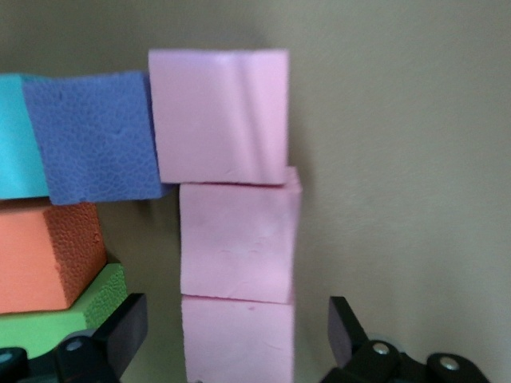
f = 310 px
Were the wrist camera rolled upside down about its lens axis, would the light blue block near (17, 135) show up to the right or left of the purple block near (96, 135)? -> right
Relative to the gripper in the camera image, which side does the orange cube near (48, 251) leave unoccupied, left or right? -> right
Which word wrongly describes where the purple block near (96, 135) is relative to the light blue block near (17, 135), right or left? -> left
